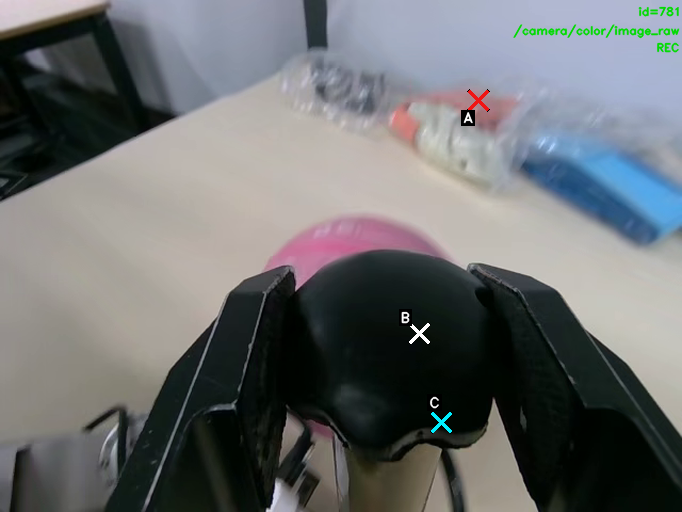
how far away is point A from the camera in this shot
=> 26.0in from the camera.
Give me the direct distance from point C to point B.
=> My estimate is 0.6in.
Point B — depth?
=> The camera is 2.8in from point B.
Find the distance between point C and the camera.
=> Depth: 2.6in.
